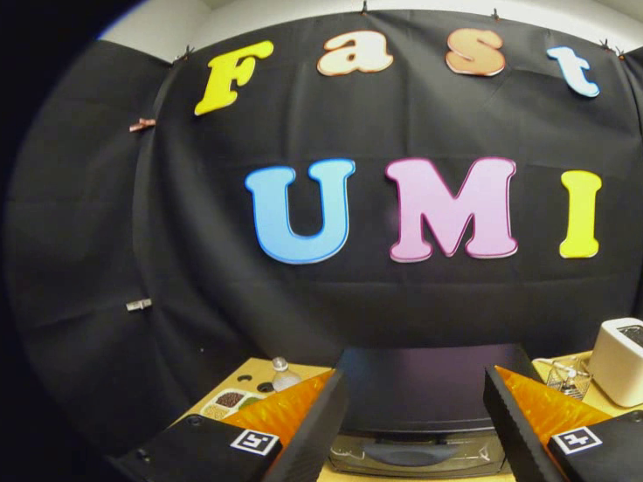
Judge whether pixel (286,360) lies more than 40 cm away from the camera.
Yes.
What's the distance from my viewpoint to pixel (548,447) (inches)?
The estimated depth of pixel (548,447) from the camera is 1.6 in.
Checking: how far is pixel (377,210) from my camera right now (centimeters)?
Pixel (377,210) appears at a camera distance of 74.1 cm.
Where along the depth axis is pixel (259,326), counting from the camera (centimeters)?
From the viewpoint of this photo, pixel (259,326) is 86.7 cm away.
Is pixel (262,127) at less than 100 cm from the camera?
Yes.
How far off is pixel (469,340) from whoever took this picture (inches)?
Looking through the camera, pixel (469,340) is about 26.9 in away.
